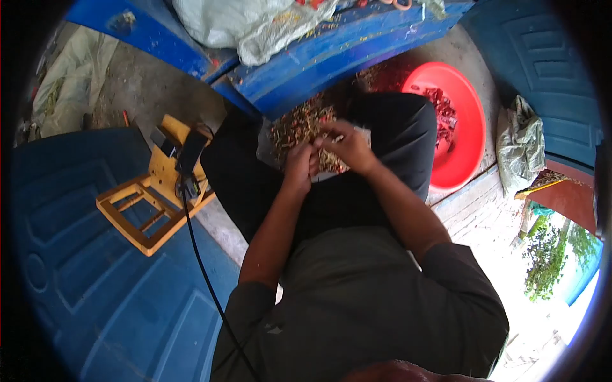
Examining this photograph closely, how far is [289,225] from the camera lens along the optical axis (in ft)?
1.341

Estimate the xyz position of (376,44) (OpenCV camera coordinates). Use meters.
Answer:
(0.193, -0.424, 0.434)

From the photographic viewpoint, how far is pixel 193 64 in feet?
0.721

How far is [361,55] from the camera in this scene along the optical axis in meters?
0.464

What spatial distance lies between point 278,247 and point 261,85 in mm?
339

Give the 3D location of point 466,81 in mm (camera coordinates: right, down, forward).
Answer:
(804, -558, 644)

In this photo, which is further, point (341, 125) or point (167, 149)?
point (167, 149)

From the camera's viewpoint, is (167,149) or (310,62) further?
(167,149)

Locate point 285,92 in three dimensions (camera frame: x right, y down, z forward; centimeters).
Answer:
(-6.4, -24.8, 45.5)

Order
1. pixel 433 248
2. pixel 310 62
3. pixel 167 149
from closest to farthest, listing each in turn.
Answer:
pixel 433 248 < pixel 310 62 < pixel 167 149

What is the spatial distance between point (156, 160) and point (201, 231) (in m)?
0.495

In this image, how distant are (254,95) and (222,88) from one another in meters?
0.077

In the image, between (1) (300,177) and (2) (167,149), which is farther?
(2) (167,149)

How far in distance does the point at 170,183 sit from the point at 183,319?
514mm

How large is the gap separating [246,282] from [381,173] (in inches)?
14.23

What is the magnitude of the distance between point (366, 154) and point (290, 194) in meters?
0.175

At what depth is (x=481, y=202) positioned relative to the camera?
3.640 ft

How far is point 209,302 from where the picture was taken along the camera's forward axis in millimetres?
613

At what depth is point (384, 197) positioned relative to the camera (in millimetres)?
379

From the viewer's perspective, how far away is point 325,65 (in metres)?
0.425

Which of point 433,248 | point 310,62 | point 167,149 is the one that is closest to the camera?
point 433,248

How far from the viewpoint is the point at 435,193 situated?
1.035 m

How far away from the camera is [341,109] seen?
814 millimetres
